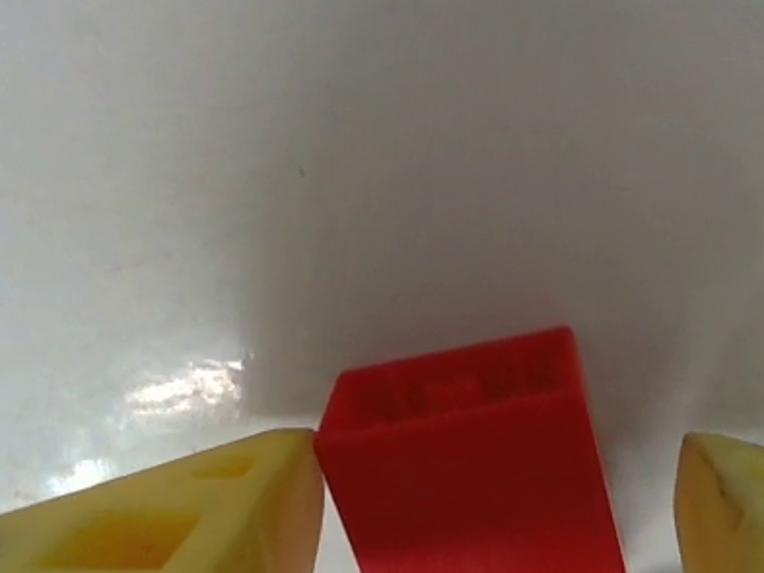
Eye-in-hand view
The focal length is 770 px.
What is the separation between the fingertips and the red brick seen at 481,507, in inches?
0.3 inches.

